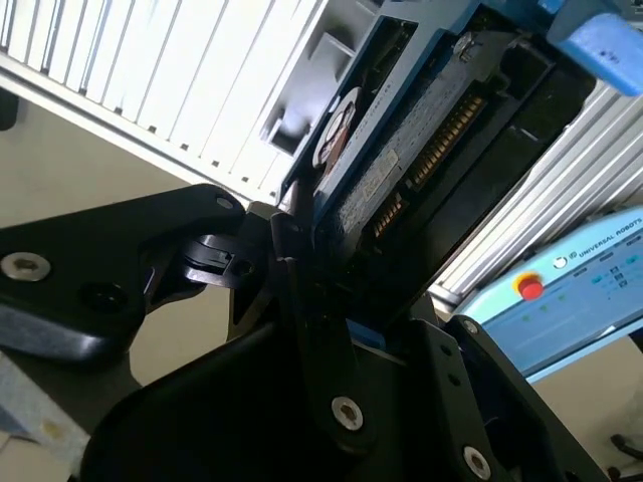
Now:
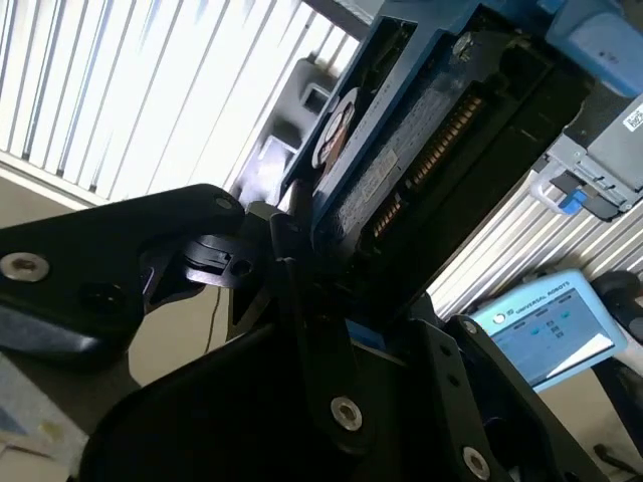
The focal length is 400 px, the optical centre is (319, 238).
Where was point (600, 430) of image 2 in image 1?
[620, 418]
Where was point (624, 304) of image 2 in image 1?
out of view
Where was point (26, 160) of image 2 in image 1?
[45, 74]
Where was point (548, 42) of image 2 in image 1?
on the gripper
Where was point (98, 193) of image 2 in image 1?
[125, 115]
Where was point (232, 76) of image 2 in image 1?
out of view
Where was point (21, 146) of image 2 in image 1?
[39, 61]
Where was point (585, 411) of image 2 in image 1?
[604, 399]
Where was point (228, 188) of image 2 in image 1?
[269, 109]
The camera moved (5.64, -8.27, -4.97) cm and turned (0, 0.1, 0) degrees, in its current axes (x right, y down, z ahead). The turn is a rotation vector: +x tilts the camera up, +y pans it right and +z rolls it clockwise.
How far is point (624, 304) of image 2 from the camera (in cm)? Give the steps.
Match in image 1: out of view, so can't triangulate
Depth by eye: about 56.8 cm
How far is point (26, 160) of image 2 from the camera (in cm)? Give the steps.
Match in image 1: (45, 74)
Lens distortion: small
Without the rotation = (45, 74) rotated by (0, -0.1, 0) degrees = (44, 74)
Parallax in y = 74 - 160 = -86 px
Pixels from centre = 74 - 238 = -164 px
Depth = (focal length * move down - pixels from centre * move ahead) / parallax = (400 * (-8.27) - (-164) * (-4.97)) / (-86) = (-3308 - 815.08) / (-86) = -4123.08 / (-86) = 47.9 cm
